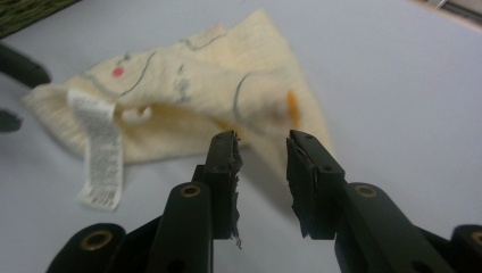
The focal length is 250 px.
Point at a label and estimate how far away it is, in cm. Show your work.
Position in the image: (101, 192)
Edges: (92, 97), (103, 208)
Size in pixels = sqrt((103 - 92)^2 + (208 - 97)^2) = 112 px
Actual size: about 8.0 cm
Distance from the camera = focal length * actual size / size in pixels = 250 * 8.0 / 112 = 17.9 cm
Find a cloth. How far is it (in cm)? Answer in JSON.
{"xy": [196, 93], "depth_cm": 16.5}
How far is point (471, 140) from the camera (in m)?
0.20
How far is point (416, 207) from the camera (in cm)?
17.3
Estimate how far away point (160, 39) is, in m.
0.26
